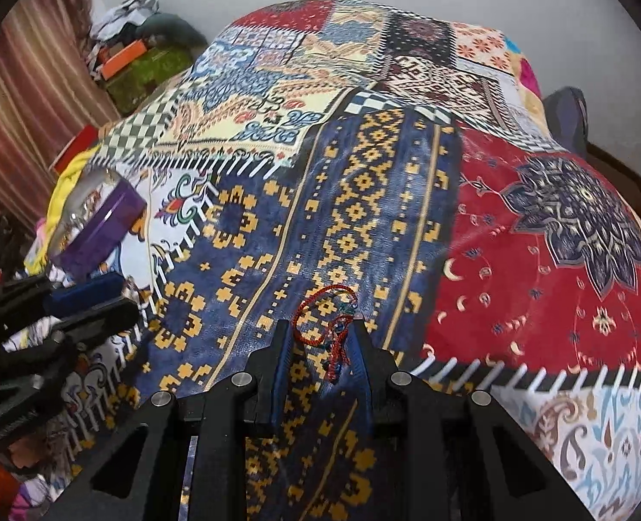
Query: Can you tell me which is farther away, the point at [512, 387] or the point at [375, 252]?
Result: the point at [375, 252]
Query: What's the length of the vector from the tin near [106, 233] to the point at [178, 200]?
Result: 0.066 m
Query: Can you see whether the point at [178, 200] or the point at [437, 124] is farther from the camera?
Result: the point at [178, 200]
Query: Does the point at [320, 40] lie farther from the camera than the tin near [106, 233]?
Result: yes
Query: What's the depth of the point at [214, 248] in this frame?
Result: 0.157 m
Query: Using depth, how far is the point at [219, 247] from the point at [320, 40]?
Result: 0.515 m
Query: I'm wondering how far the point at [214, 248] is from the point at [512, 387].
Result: 0.168 m
